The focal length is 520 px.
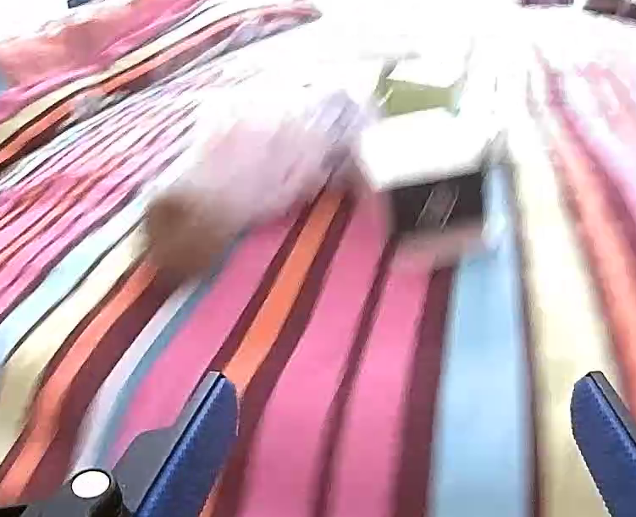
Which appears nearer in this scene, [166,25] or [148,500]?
[148,500]

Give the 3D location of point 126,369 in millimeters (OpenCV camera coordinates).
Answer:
(-96, 54, 242)

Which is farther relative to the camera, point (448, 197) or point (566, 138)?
point (566, 138)

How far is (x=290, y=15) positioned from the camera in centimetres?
144.6

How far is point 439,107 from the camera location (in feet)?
1.430

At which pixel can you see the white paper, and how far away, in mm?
[264,157], 334 mm

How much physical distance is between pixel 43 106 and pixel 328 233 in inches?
24.96

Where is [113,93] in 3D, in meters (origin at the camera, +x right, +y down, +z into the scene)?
(-0.368, -0.281, 0.834)

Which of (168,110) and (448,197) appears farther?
(168,110)

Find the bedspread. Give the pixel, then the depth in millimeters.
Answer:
[314, 361], 228 millimeters

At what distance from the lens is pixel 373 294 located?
265 mm

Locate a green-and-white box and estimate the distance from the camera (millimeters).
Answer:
(424, 90), 433 millimeters

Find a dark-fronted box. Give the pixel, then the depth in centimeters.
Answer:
(434, 191), 27.8 centimeters

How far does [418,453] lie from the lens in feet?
0.578

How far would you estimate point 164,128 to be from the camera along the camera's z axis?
2.072ft

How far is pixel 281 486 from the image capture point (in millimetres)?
177

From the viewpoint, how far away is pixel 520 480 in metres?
0.157

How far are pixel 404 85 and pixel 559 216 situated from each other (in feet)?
0.668

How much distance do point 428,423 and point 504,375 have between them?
0.127 ft

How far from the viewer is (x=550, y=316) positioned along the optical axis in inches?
8.73

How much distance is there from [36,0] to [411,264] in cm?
289.8
